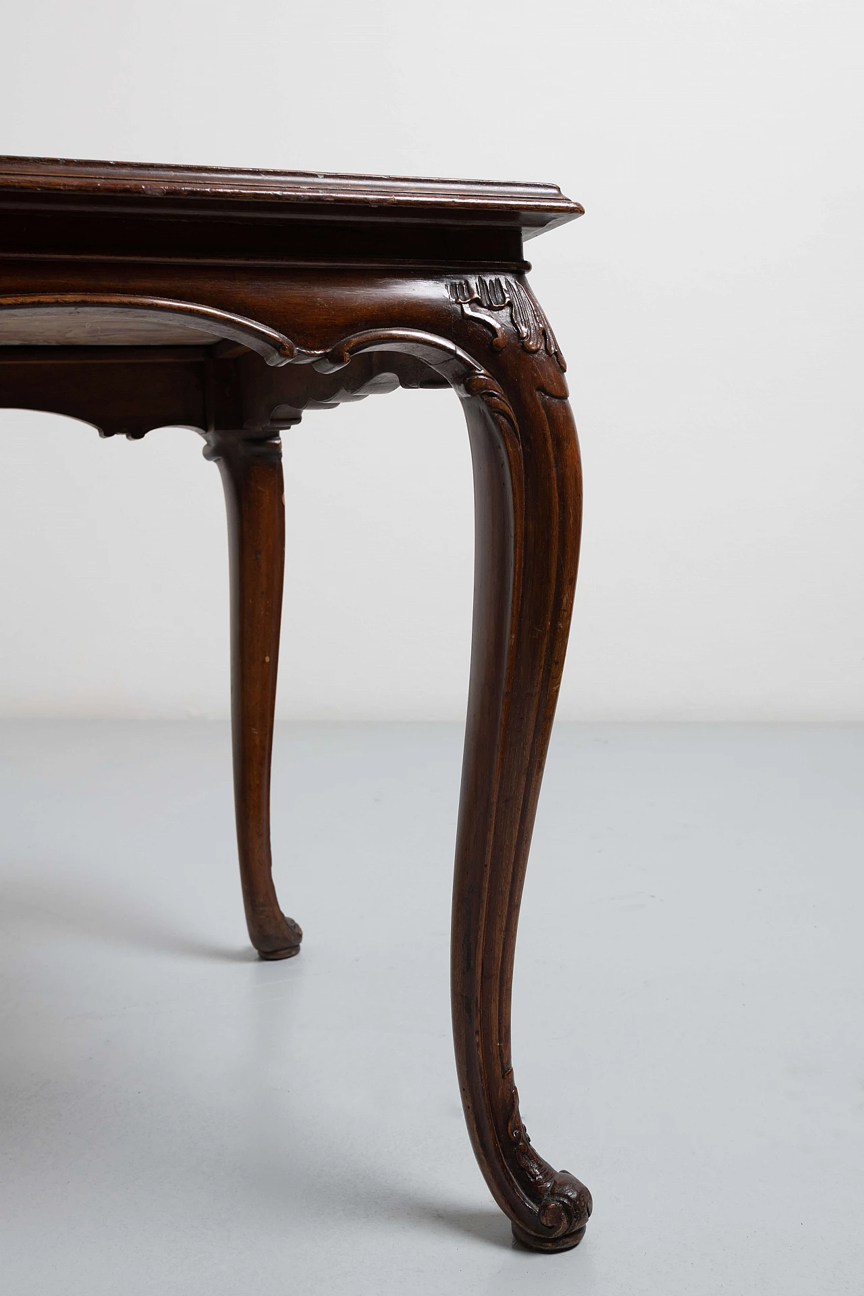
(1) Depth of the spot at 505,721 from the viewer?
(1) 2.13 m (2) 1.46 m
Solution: 2
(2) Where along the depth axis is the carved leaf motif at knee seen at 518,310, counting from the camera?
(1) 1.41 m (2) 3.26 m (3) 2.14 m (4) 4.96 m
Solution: 1
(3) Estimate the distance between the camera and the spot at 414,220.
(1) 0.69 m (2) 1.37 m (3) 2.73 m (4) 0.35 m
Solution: 2
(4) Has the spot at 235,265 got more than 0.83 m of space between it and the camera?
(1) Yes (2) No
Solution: 1
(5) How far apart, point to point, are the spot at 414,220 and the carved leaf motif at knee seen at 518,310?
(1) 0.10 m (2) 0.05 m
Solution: 1
